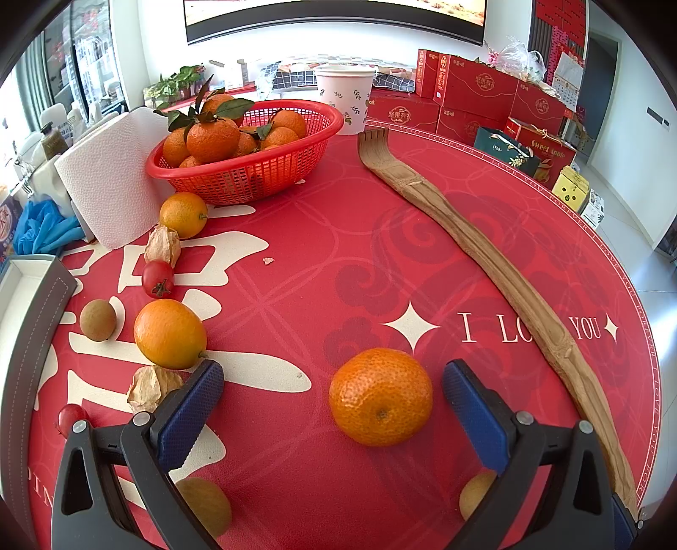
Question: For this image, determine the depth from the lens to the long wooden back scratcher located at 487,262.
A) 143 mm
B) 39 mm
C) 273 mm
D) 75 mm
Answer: A) 143 mm

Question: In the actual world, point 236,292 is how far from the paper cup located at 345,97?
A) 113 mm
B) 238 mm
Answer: B) 238 mm

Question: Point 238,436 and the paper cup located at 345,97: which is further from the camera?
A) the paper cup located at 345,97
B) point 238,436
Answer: A) the paper cup located at 345,97

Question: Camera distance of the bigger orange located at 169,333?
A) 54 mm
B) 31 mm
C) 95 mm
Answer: C) 95 mm

